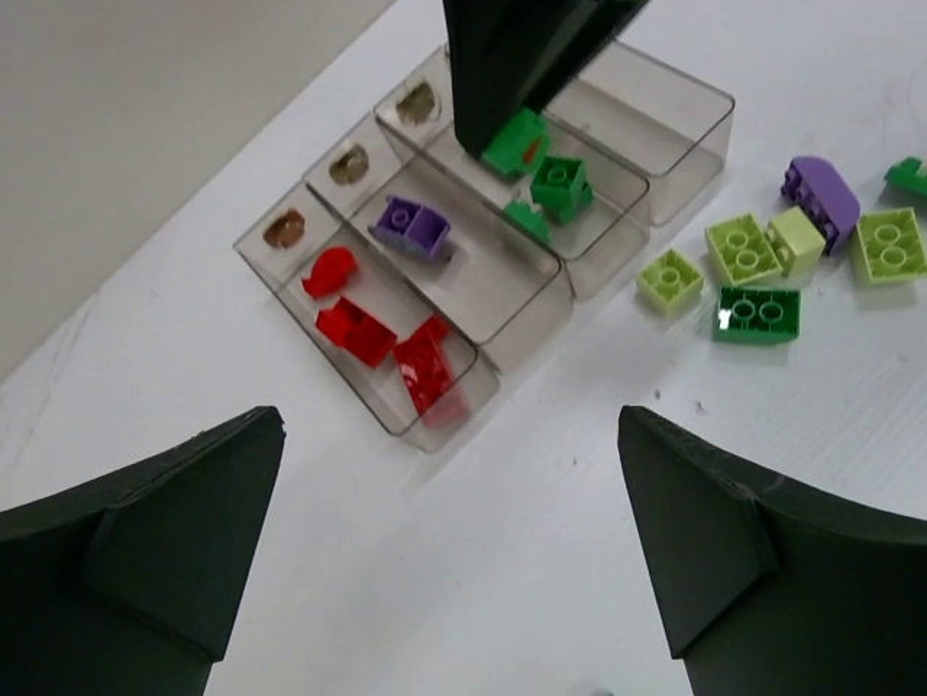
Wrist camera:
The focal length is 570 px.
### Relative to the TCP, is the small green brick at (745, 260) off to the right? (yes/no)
Yes

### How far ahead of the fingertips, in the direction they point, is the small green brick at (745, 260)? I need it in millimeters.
204 mm

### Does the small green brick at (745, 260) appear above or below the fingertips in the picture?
Above

